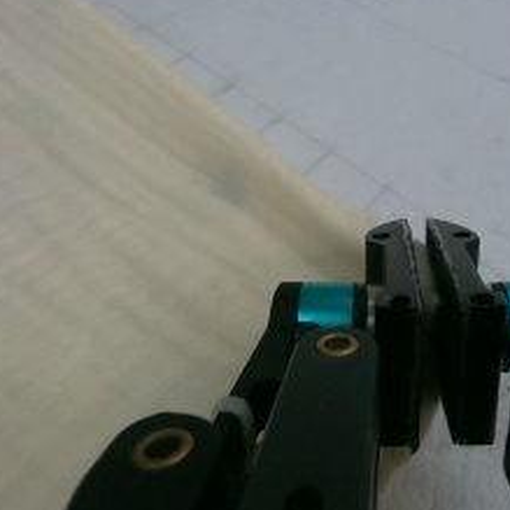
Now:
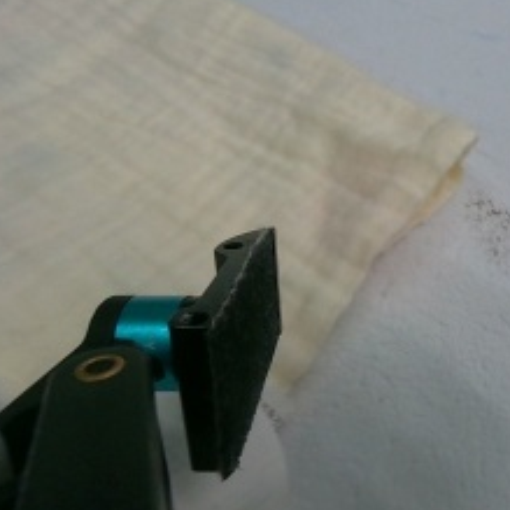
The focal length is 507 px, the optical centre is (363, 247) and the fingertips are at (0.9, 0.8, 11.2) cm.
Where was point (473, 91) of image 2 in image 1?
[491, 170]
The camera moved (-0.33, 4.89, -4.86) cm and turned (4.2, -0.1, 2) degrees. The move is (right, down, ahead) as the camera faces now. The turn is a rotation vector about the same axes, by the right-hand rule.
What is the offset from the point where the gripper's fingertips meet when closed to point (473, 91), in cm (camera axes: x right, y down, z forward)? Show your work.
Match in image 1: (491, 170)
Lens distortion: small
Corrected for the turn = (491, 170) rotated by (-4.2, 0.1, -2) degrees = (489, 203)
Shift in y = 203 - 91 = 112 px
Pixels from centre = 203 - 247 = -44 px
Depth = (focal length × move down - pixels from centre × move ahead) / shift = (507 × 4.89 - (-44) × (-4.86)) / 112 = (2479.23 - 213.84) / 112 = 2265.39 / 112 = 20.2 cm
Right of the camera = (x - centre x) × depth / focal length = (473 - 363) × 20.2 / 507 = 4.4 cm
Down from the camera = (y - centre y) × depth / focal length = (91 - 247) × 20.2 / 507 = -6.2 cm
From the fingertips = (right, down, depth) - fingertips = (4.4, -6.2, 20.2) - (0.9, 0.8, 11.2) = (3.5, -7.0, 9.0) cm
If I closed now, would that point be between the fingertips? no
